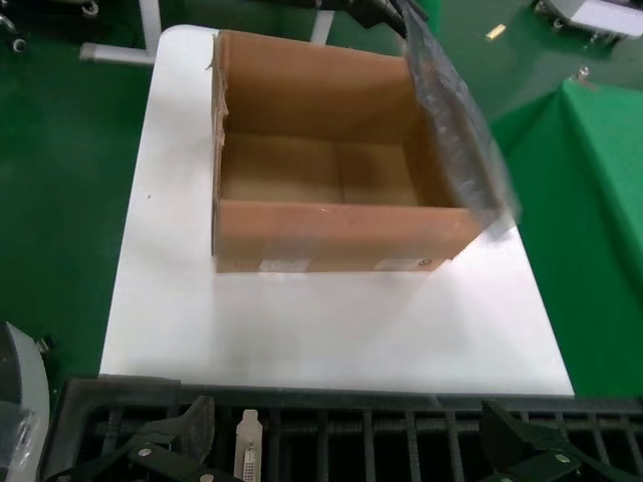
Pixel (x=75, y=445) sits 0.251 m from the camera.
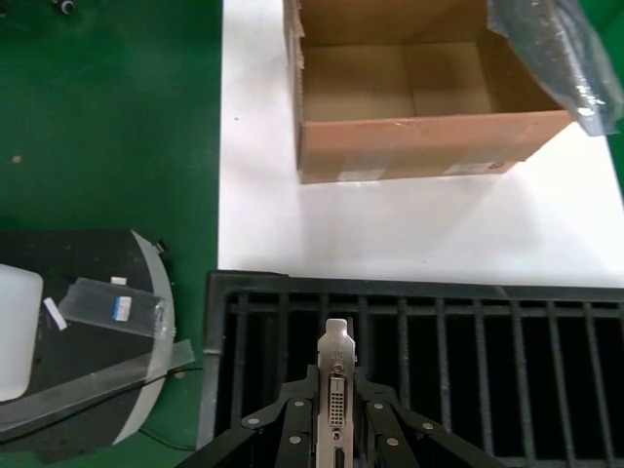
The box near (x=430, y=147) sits 0.457 m from the camera.
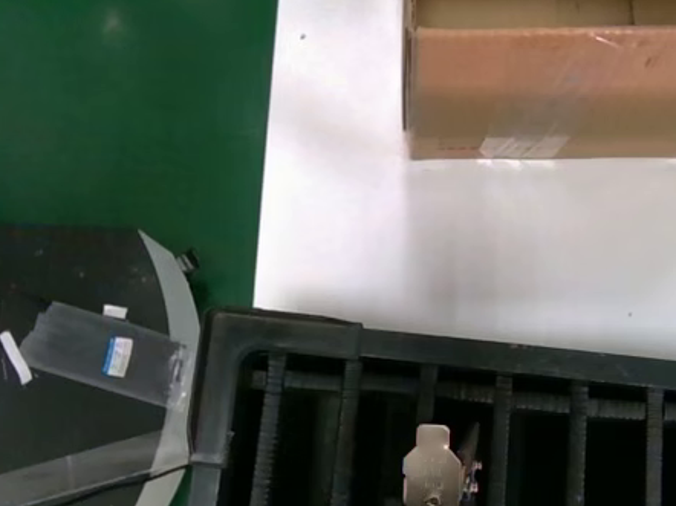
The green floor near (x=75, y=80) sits 1.346 m from the camera.
